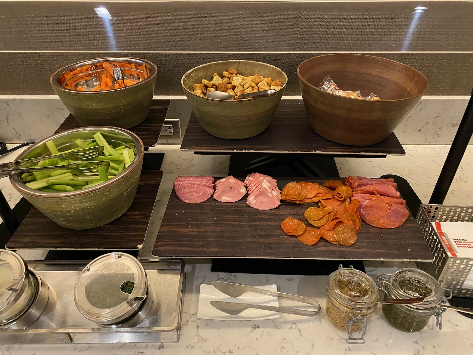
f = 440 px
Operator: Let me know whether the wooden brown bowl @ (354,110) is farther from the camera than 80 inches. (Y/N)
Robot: N
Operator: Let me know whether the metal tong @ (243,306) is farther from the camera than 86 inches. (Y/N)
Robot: N
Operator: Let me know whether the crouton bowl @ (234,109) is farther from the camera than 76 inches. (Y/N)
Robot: N
